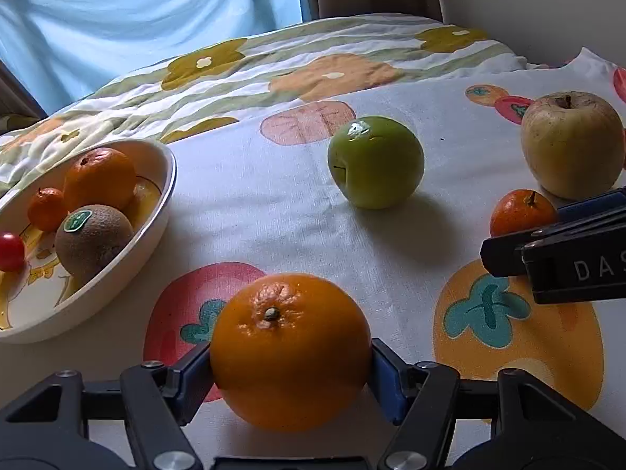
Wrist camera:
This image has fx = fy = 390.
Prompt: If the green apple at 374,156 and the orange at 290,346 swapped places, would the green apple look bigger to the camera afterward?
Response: yes

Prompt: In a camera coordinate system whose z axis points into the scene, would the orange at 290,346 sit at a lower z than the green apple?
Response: yes

